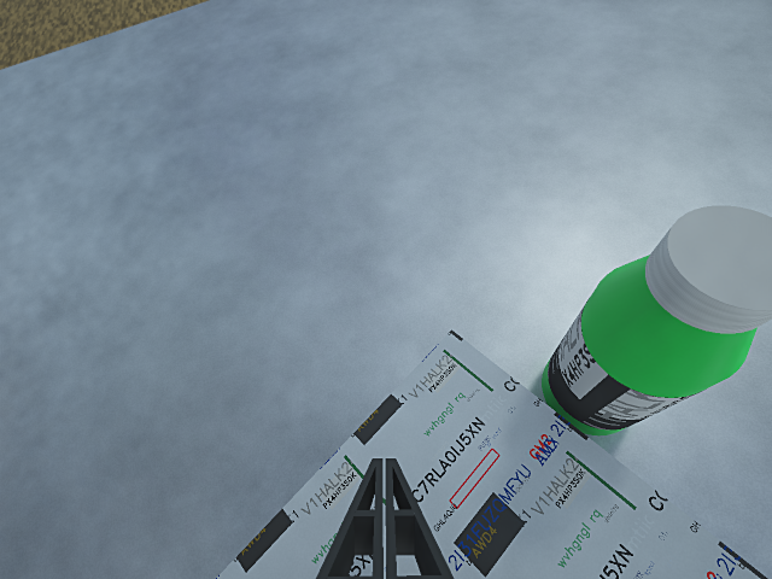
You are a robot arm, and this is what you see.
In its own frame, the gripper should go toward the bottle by 3.0 in right and 2.4 in up.
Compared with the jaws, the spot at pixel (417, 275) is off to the right.
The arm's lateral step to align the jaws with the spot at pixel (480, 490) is 1.5 in right.
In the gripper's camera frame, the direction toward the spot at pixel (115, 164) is up.
